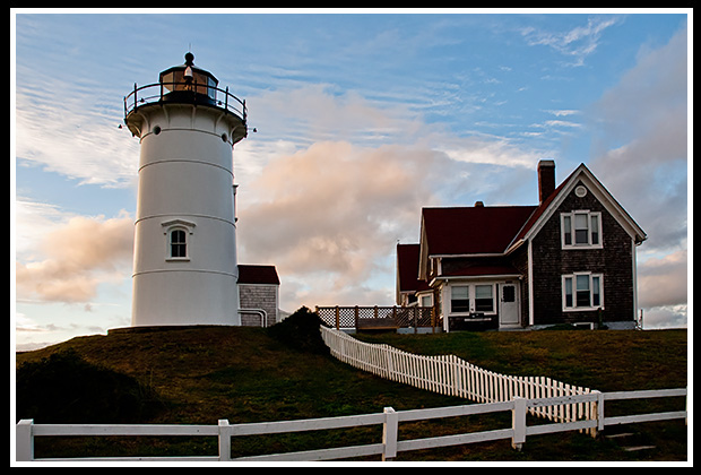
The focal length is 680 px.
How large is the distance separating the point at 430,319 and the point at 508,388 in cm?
1702

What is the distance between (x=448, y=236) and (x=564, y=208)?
18.7ft

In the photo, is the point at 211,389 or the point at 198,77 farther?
the point at 198,77

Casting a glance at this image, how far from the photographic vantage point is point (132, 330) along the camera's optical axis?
89.6ft

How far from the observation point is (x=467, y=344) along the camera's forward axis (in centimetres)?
2442

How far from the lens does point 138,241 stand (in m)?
28.4

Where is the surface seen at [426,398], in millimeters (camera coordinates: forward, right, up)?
(17422, 1961, -4139)

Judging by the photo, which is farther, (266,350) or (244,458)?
(266,350)

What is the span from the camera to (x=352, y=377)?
2070cm

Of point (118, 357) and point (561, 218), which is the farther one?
point (561, 218)

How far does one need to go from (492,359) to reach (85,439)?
42.5ft

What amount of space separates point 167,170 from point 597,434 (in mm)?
20889

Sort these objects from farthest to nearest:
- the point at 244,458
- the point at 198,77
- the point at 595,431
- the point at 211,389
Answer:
the point at 198,77
the point at 211,389
the point at 595,431
the point at 244,458

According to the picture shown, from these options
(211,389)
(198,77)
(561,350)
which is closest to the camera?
(211,389)

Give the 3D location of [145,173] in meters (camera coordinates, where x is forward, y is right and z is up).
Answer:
(28.81, -8.72, 2.71)

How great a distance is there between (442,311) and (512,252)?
4.33 meters

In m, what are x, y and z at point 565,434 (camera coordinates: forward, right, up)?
(12.97, 4.12, -3.77)

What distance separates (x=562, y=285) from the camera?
2994 cm

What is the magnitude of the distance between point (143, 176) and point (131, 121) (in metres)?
2.84

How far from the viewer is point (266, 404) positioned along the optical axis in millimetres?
16438

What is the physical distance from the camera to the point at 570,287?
30078 millimetres

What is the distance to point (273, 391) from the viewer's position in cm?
1800

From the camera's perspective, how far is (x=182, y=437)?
12.8 metres
